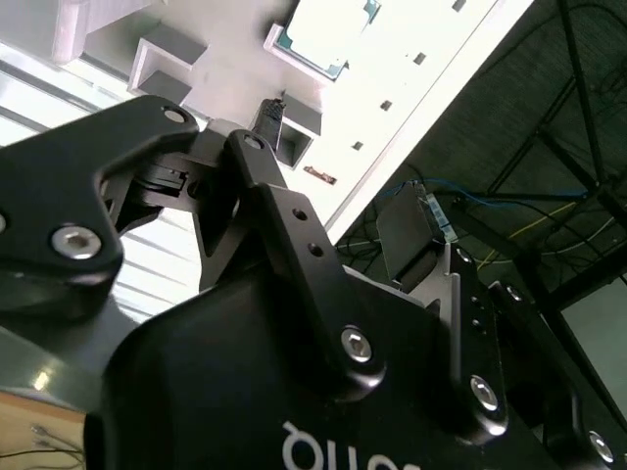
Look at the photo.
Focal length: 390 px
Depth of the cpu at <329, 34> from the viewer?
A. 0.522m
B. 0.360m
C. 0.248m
C
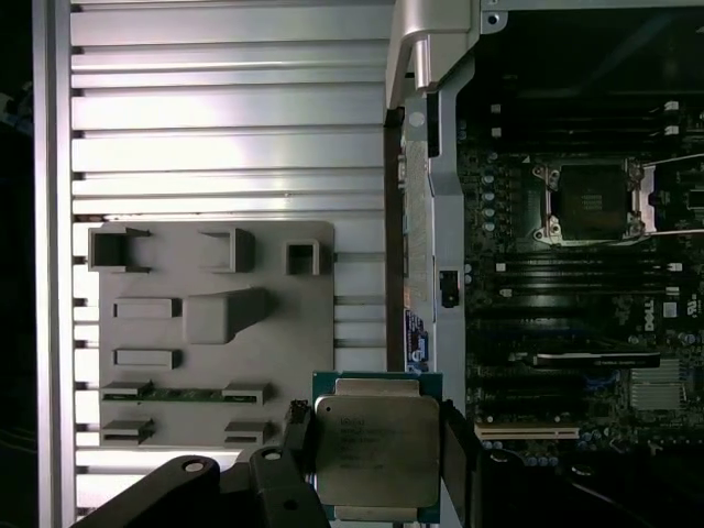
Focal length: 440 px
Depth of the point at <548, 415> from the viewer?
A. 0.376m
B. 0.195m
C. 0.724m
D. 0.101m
A
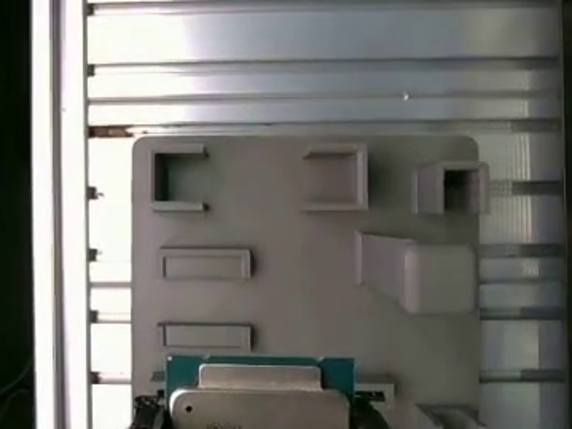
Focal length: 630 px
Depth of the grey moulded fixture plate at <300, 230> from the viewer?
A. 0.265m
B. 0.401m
B
